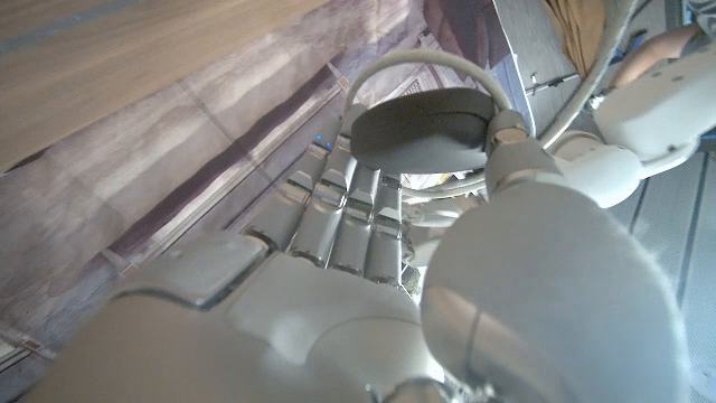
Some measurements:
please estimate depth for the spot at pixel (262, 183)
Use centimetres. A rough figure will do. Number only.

58

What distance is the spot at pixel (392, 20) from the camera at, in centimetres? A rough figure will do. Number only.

77

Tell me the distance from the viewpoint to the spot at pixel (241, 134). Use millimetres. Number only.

564

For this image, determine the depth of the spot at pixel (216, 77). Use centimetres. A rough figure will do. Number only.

54

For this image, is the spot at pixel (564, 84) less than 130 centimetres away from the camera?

No.

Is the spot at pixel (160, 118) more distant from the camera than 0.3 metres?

Yes.

